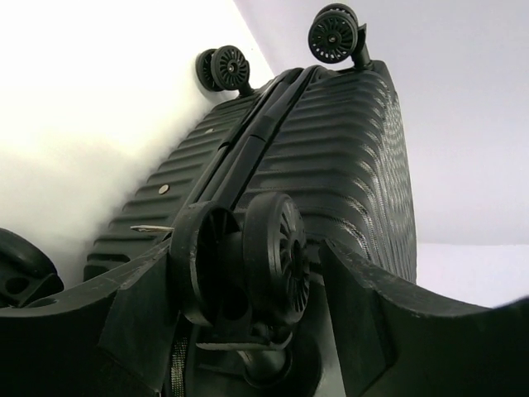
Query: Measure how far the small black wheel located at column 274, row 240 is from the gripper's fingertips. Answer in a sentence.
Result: I estimate 37 millimeters.
